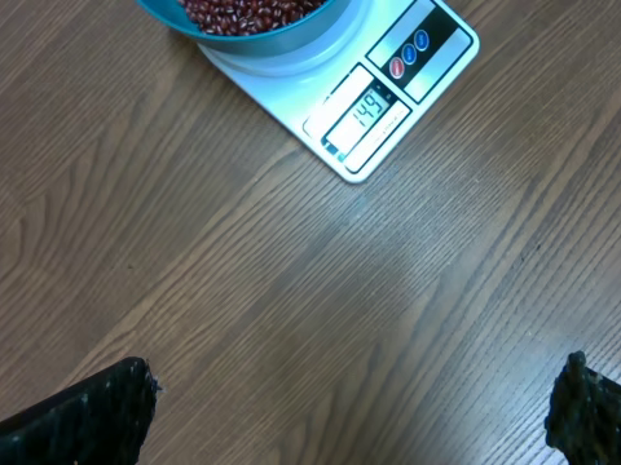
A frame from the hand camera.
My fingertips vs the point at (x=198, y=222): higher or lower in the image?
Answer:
In the image, the fingertips appear lower than the point at (x=198, y=222).
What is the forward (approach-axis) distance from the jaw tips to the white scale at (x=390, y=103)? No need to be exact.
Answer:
Looks like 26 centimetres.
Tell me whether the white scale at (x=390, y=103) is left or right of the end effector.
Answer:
Right, I think.
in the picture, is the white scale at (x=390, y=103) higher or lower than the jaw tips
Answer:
The white scale at (x=390, y=103) is higher in the picture.
